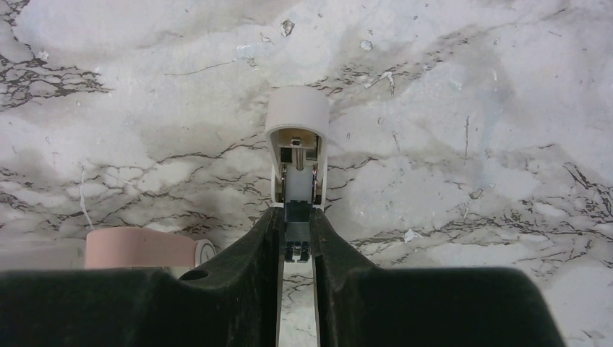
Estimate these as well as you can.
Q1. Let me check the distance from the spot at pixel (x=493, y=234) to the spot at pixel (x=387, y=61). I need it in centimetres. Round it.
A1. 12 cm

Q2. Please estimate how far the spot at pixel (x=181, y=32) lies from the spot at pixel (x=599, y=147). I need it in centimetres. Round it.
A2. 23 cm

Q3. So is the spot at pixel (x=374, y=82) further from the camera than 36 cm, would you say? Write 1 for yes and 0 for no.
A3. 0

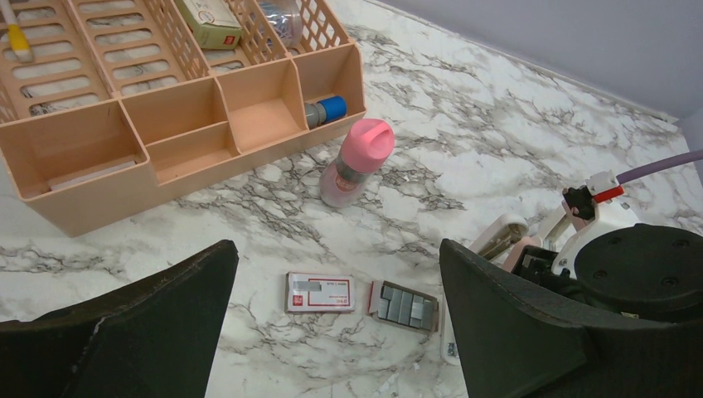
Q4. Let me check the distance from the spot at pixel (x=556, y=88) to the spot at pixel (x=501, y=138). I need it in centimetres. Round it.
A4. 21 cm

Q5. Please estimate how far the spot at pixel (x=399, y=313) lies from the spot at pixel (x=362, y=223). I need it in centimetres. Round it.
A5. 11 cm

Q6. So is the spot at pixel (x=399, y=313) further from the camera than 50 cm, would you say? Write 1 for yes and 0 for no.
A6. 0

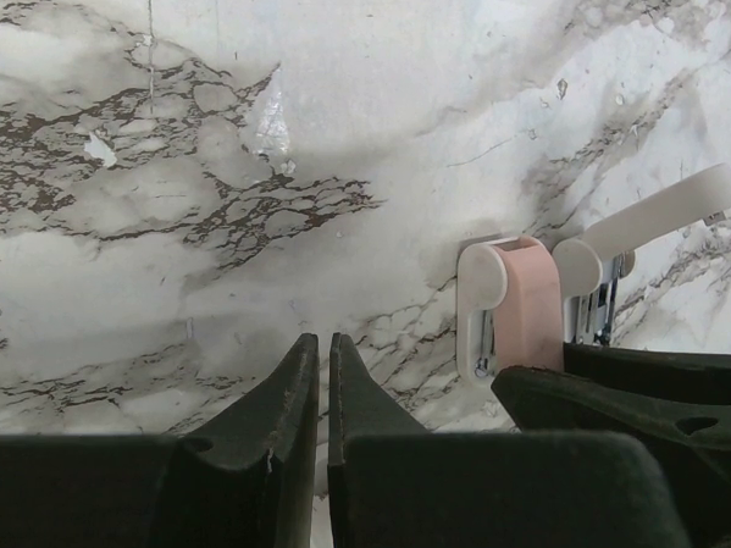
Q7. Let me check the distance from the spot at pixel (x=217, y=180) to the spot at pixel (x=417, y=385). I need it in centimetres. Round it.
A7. 12 cm

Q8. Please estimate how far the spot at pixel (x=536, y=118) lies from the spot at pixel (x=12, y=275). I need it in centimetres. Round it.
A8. 20 cm

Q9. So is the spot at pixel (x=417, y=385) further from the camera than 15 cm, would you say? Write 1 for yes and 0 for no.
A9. 1

